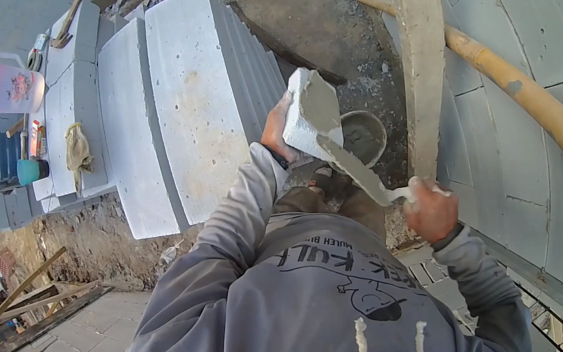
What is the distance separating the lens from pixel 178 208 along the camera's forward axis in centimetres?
54.7

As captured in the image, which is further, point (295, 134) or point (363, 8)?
point (363, 8)

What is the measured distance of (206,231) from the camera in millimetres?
362

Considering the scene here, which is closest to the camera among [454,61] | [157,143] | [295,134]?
[295,134]

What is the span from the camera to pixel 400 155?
120.7 centimetres

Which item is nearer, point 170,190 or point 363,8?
point 170,190

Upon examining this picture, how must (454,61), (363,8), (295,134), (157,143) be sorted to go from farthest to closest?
(363,8)
(454,61)
(157,143)
(295,134)

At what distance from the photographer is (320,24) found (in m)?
1.187

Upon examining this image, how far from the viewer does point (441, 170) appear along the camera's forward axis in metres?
0.974

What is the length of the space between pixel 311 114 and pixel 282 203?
0.281 metres

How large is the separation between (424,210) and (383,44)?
3.746ft

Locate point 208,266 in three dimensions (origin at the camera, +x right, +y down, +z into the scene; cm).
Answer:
(-9.5, 11.8, 29.6)

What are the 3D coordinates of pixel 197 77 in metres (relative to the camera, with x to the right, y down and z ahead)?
(-0.195, -0.219, 0.509)

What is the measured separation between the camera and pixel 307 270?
27.5cm

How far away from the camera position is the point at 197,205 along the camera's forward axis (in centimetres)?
53.5

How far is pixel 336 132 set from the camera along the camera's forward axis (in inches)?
16.80

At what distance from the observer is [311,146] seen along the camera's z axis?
40.9 centimetres

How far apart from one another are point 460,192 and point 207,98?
99.8 cm

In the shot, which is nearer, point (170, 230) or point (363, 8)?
point (170, 230)

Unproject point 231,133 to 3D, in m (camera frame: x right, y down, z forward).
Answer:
(-0.107, -0.089, 0.512)

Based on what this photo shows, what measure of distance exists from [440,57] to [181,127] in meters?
0.646

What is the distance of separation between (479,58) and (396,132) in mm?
844

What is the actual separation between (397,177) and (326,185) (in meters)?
0.405
